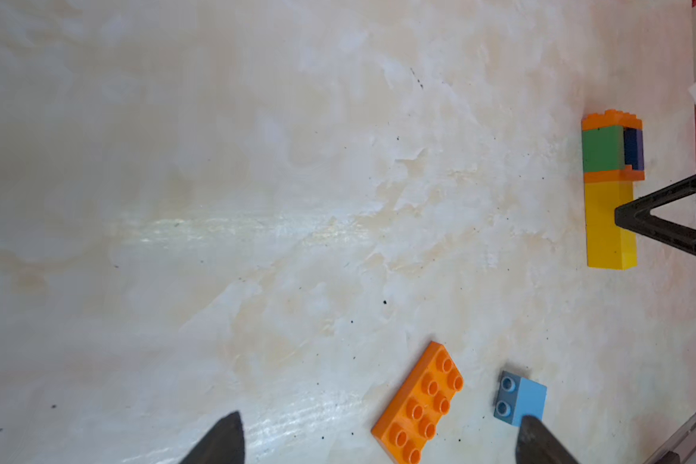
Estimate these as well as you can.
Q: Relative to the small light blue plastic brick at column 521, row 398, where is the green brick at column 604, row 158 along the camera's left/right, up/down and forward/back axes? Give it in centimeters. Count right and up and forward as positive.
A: [11.0, 17.4, 8.7]
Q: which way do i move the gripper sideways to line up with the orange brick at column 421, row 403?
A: right
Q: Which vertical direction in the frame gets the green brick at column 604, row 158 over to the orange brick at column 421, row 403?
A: down
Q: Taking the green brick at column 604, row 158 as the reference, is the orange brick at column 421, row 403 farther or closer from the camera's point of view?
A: closer
